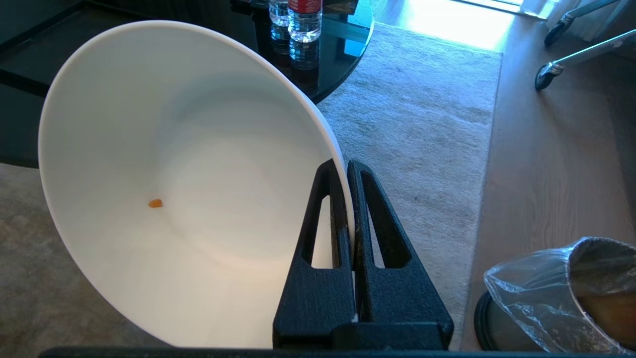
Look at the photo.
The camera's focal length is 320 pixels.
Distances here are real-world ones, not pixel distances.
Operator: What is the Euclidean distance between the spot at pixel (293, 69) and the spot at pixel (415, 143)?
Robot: 62.0 cm.
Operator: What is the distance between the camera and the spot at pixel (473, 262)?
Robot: 84.7 cm.
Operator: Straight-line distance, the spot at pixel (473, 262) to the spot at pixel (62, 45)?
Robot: 103.7 cm.
